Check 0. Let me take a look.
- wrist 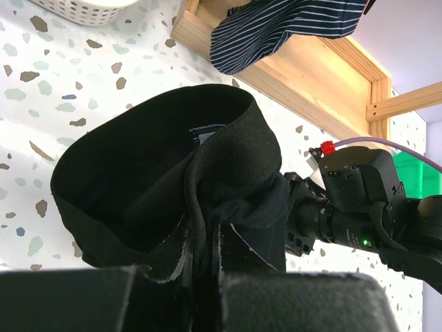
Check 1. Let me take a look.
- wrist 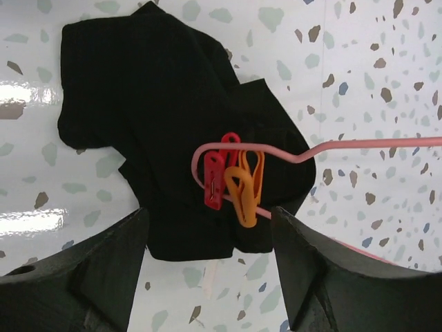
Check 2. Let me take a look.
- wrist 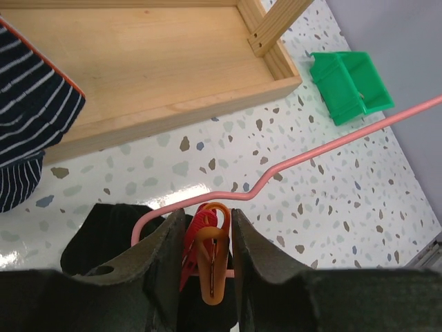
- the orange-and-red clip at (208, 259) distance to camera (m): 0.14
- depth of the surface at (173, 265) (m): 0.10
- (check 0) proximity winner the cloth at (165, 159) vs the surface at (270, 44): cloth at (165, 159)
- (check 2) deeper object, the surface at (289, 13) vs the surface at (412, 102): surface at (412, 102)
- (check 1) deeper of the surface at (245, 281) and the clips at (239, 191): surface at (245, 281)
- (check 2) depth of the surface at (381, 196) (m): 0.60
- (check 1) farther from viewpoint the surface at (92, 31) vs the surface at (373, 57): surface at (373, 57)
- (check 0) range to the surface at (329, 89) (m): 0.64
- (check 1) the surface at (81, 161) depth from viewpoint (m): 0.20
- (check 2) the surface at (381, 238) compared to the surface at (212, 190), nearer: surface at (212, 190)
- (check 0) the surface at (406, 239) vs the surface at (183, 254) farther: surface at (406, 239)
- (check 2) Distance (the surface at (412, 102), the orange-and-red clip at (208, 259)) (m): 0.74
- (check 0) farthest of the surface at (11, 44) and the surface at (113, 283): surface at (11, 44)
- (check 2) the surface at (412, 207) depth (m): 0.64
